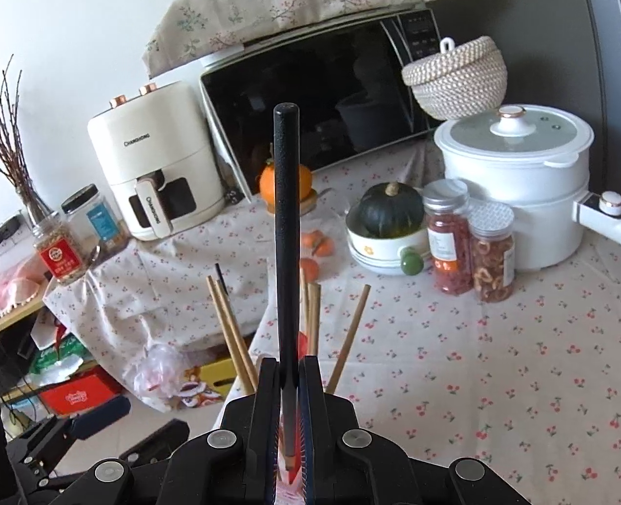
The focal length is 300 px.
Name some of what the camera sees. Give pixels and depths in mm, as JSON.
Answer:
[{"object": "black utensil handle", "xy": [286, 233], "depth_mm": 92}, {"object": "green squash", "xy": [391, 228], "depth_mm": 519}, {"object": "white pot", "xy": [513, 159], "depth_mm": 360}]

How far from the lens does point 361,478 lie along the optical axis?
0.066 metres

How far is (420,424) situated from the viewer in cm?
33.7

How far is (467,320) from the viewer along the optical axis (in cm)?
42.9

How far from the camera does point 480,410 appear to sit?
0.324 m

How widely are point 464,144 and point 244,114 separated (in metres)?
0.362

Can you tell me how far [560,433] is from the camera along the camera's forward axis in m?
0.261

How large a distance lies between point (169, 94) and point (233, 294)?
0.437m

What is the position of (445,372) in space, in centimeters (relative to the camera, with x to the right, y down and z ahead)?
(15.7, 13.6, 37.9)

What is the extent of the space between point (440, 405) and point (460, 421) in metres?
0.031

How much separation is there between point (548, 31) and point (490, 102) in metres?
0.265

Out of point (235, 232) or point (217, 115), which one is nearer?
point (217, 115)

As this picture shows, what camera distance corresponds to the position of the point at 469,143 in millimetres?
432

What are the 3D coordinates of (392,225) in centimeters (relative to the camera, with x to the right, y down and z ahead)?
(11.9, -4.0, 51.7)

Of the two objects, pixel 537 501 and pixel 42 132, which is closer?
pixel 537 501

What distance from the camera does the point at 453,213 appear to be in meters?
0.407

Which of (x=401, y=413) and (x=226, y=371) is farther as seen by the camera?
(x=226, y=371)

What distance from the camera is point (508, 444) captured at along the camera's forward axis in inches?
10.98
